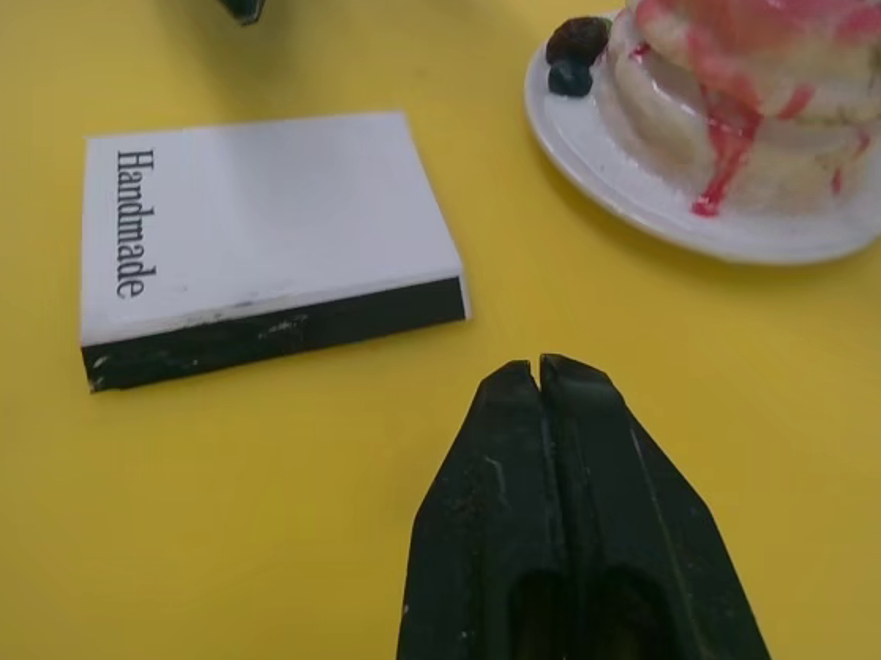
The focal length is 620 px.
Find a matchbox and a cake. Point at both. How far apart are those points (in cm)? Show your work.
Matchbox: at (251, 245), depth ≈ 13.8 cm
Cake: at (794, 65), depth ≈ 14.3 cm
Gap across the image ≈ 13.2 cm
Depth gap = 14.3 − 13.8 = 0.5 cm
Distance = √(gap across the image² + depth gap²) = √(13.2² + 0.5²) = 13.2 cm
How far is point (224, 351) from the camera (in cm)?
12.9
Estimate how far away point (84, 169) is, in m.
0.150
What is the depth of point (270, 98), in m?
0.177
